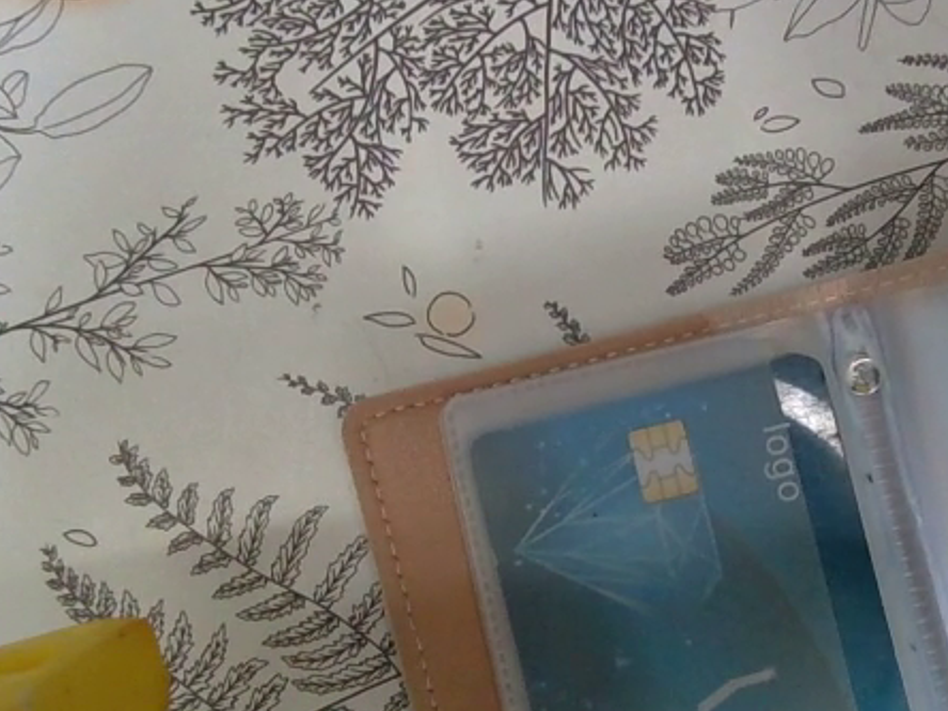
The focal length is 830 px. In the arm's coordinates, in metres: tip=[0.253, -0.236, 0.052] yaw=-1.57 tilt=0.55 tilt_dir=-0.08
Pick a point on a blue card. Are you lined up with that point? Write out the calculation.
Blue card: pixel (688, 579)
Going straight down, the gripper lands at: (566, 601)
Error right in the image ≈ 0.018 m
Error up in the image ≈ 0.003 m
Image right, in the arm's axes = (cos(yaw), sin(yaw)) = (cos(-1.57), sin(-1.57)) = (0.001, -1.000)
Image up, in the arm's axes = (-sin(yaw), cos(yaw)) = (1.000, 0.001)
Move = error right * image right + error up * image up = 0.018 * (0.001, -1.000) + 0.003 * (1.000, 0.001) = (0.003, -0.018) m
New position = tip + move = (0.253, -0.236) + (0.003, -0.018) = (0.256, -0.254) m
Length of the move = sqrt(0.003^2 + (-0.018)^2) = 0.018 m
Lined up (within 0.02 m)? 0.018 < 0.02, so yes
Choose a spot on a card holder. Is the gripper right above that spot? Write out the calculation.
Card holder: pixel (421, 443)
Going straight down, the gripper lands at: (566, 601)
Error right in the image ≈ -0.021 m
Error up in the image ≈ 0.023 m
Image right, in the arm's axes = (cos(yaw), sin(yaw)) = (cos(-1.57), sin(-1.57)) = (0.001, -1.000)
Image up, in the arm's axes = (-sin(yaw), cos(yaw)) = (1.000, 0.001)
Move = error right * image right + error up * image up = -0.021 * (0.001, -1.000) + 0.023 * (1.000, 0.001) = (0.023, 0.021) m
New position = tip + move = (0.253, -0.236) + (0.023, 0.021) = (0.276, -0.215) m
Length of the move = sqrt(0.023^2 + 0.021^2) = 0.031 m
Lined up (within 0.02 m)? 0.031 >= 0.02, so no
